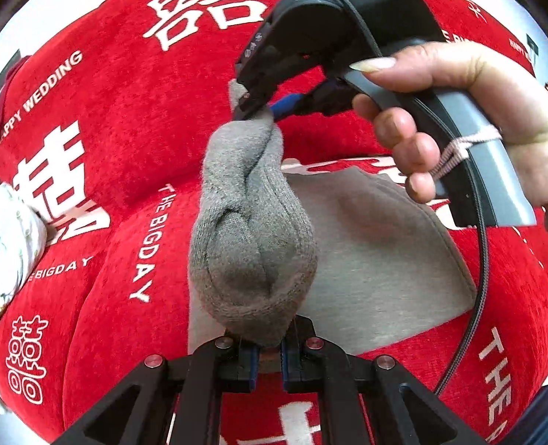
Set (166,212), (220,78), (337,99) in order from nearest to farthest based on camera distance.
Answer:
1. (337,99)
2. (220,78)
3. (166,212)

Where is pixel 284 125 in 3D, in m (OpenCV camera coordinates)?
(0.018, -0.161, 0.354)

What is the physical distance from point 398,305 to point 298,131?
0.303 m

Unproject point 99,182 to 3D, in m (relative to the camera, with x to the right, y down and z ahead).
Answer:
(-0.354, -0.089, 0.360)

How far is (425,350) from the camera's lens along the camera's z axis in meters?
0.140

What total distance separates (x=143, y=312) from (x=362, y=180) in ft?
1.115

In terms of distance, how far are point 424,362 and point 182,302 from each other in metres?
0.245

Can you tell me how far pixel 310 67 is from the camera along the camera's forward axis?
0.119 meters

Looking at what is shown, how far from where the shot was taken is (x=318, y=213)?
285 millimetres

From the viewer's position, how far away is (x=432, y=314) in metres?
0.160

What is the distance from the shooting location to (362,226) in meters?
0.254

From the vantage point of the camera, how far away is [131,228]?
0.375 metres

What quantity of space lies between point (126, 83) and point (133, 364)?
0.465 meters

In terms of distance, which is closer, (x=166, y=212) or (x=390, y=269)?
(x=390, y=269)

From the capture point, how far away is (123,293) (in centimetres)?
24.1

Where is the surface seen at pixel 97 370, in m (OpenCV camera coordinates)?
(-0.204, 0.165, 0.159)

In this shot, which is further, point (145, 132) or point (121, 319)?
point (145, 132)

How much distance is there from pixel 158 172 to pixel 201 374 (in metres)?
0.399

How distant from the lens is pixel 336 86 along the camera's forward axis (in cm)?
13.0

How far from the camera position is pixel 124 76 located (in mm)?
307

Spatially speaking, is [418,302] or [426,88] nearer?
[426,88]

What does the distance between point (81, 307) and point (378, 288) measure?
0.424 m

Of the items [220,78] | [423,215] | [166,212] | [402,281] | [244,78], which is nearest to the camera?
[244,78]
